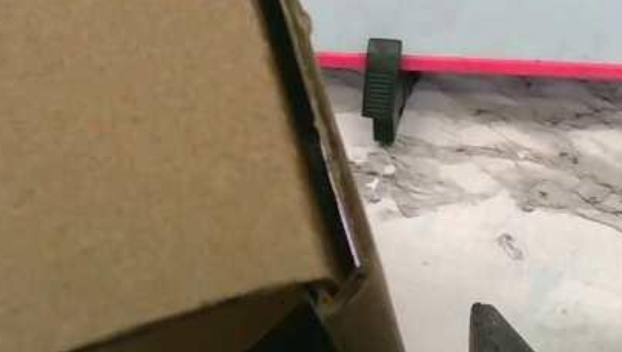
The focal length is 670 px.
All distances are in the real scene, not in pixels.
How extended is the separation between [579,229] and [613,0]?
8.6cm

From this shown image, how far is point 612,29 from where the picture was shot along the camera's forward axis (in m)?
0.239

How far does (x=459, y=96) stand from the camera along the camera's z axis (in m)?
0.289

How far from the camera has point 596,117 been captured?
267 millimetres

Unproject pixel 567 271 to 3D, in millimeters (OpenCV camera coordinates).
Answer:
(93, 34, 228)

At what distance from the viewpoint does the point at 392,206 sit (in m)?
0.262

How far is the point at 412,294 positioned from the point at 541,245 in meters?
0.052

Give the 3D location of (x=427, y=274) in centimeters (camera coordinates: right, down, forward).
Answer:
(4.3, 3.6, 24.1)

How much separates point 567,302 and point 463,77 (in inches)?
4.61

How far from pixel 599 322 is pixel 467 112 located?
4.24 inches

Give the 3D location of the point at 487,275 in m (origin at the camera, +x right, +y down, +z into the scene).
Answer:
(0.064, 0.036, 0.234)

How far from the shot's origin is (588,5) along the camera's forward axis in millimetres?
240

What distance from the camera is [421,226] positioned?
25.3 centimetres

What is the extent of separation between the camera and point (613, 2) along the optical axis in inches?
9.32

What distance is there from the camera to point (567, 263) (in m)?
0.230

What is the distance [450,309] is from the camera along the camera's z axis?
0.230 m
